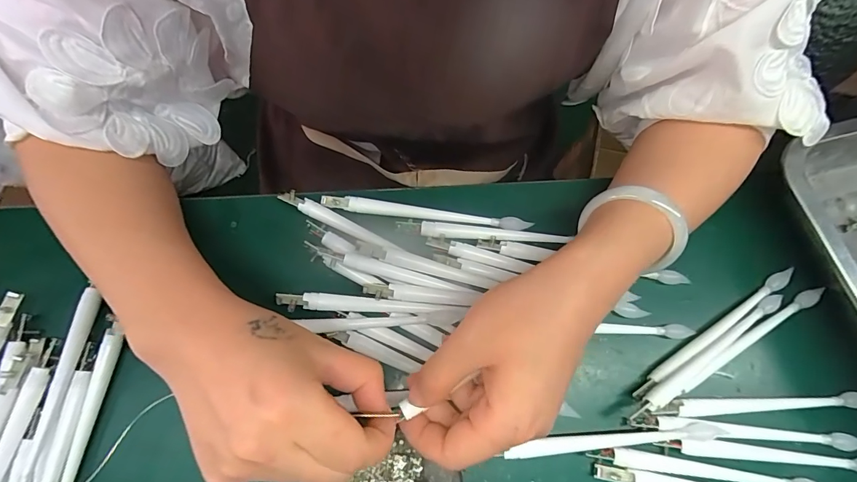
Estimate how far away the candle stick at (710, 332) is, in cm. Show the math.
Edge pixels: (632, 392), (793, 268)
Physical size ≈ 14.6 cm
Size in pixels = sqrt((793 - 632)^2 + (392 - 268)^2) = 203 px
Focal length ≈ 400 px
Distance from the camera = focal length * physical size / size in pixels = 400 * 14.6 / 203 = 28.8 cm
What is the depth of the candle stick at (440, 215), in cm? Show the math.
Edge pixels: (320, 200), (528, 227)
Physical size ≈ 16.1 cm
Size in pixels = sqrt((528 - 320)^2 + (227 - 200)^2) = 210 px
Distance from the camera = focal length * physical size / size in pixels = 400 * 16.1 / 210 = 30.7 cm
